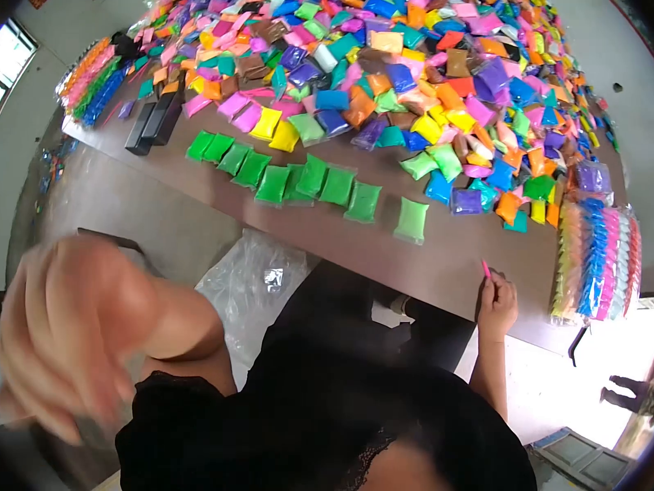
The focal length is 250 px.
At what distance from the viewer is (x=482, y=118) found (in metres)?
0.374

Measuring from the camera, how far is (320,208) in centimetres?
43.1

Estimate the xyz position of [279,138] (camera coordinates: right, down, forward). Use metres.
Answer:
(-0.088, -0.199, 0.436)

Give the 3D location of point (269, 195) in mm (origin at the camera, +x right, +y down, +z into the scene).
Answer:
(-101, -88, 429)

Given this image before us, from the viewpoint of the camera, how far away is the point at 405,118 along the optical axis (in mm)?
432

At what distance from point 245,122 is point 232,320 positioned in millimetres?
547

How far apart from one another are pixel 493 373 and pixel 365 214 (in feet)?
1.217

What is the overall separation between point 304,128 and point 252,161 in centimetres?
11.6

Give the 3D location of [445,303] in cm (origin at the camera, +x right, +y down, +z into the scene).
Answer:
(21.2, 10.5, 40.7)

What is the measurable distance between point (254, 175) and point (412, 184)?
0.287 meters

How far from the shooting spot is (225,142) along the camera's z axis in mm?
443

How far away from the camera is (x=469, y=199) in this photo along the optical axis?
40.8 centimetres

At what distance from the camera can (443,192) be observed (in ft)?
1.371

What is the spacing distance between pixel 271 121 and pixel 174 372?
0.436 m

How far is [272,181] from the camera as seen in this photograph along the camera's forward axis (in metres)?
0.429

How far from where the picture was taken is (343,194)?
0.421 meters

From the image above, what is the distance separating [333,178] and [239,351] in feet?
1.532

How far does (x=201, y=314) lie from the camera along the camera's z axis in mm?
216
